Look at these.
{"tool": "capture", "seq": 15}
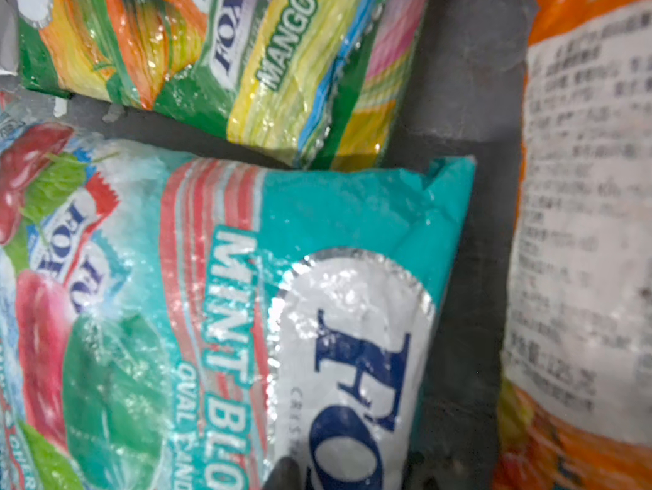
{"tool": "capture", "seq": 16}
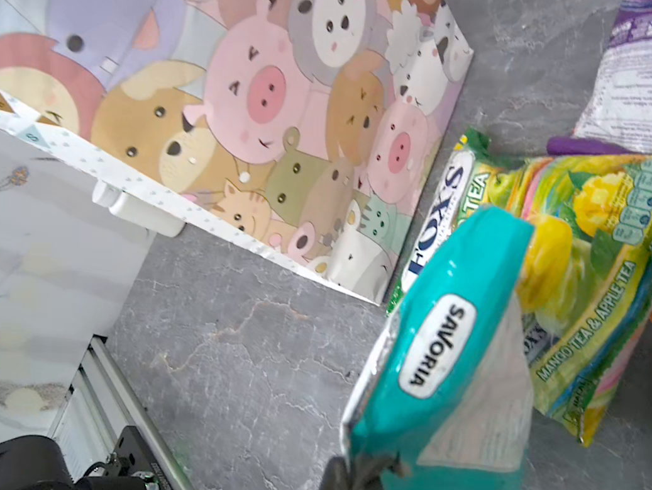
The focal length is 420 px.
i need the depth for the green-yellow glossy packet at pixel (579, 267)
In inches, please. 8.1 inches.
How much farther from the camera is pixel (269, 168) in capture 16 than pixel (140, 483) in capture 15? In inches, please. 5.1 inches.
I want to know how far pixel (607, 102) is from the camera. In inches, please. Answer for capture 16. 8.9 inches.
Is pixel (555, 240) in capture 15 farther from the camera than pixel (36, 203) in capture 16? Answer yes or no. No.
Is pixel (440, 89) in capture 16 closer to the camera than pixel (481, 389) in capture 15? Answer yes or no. No.
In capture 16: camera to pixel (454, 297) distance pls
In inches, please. 3.8 inches.
